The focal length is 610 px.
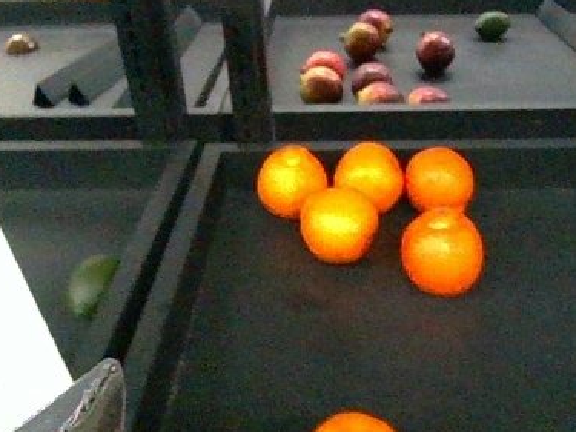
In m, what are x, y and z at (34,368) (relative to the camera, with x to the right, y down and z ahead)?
(-0.093, 0.056, 0.227)

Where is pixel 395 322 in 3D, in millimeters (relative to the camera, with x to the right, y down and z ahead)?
(118, 116, 660)

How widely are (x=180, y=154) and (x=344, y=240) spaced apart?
0.267m

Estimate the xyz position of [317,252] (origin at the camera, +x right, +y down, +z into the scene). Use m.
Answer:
(0.036, 0.045, 0.733)

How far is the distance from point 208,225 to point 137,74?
22.9cm

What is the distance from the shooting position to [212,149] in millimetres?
856

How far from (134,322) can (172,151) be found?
0.369 metres

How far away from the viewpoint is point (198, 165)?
826mm

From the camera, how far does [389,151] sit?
2.668 feet

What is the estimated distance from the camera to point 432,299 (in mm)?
684

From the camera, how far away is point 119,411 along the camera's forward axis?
0.099m

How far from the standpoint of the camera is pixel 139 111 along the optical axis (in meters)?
0.849

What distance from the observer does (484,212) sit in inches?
31.66

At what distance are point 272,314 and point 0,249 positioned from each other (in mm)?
443

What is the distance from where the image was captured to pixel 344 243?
27.94 inches

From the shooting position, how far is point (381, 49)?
1213mm
